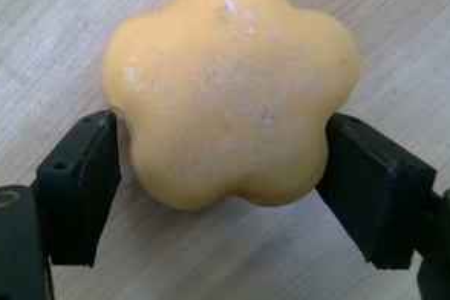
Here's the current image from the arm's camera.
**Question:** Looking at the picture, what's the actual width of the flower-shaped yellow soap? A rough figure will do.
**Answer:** 0.06 m

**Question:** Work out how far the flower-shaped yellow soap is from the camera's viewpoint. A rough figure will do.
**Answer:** 0.07 m

